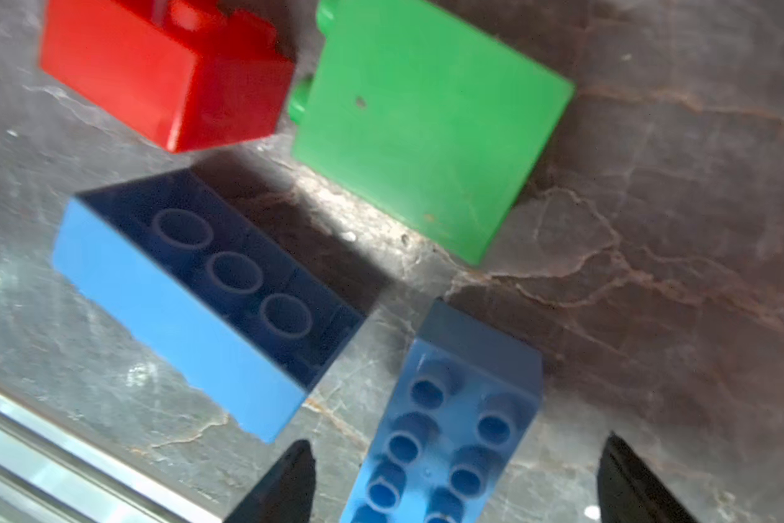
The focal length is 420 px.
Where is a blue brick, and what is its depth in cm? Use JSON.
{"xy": [208, 261], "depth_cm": 10.0}
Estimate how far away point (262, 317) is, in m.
0.10
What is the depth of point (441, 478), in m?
0.10
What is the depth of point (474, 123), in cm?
6.6
